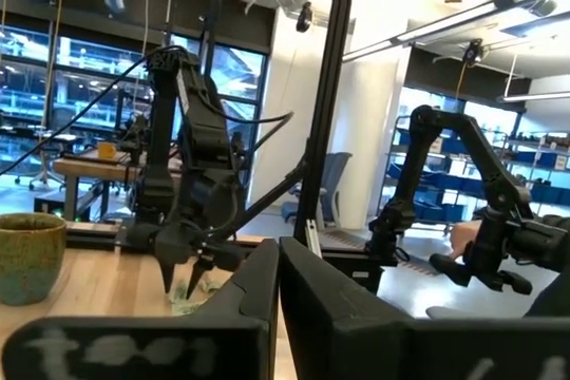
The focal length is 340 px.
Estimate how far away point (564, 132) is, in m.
4.593
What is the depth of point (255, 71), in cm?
479.3
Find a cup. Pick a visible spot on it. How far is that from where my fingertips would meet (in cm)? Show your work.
Where the fingertips would meet: pixel (280, 253), depth ≈ 11.0 cm
Cup: pixel (22, 238), depth ≈ 46.3 cm
Ahead = object depth - fingertip depth = 46.3 - 11.0 = 35.3 cm
Right of the fingertips ≈ -32.0 cm
Down from the fingertips ≈ 4.1 cm
Total distance = sqrt(ahead^2 + right^2 + down^2) = sqrt(35.3^2 + (-32.0)^2 + 4.1^2) = 47.8 cm
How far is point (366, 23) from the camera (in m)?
3.967
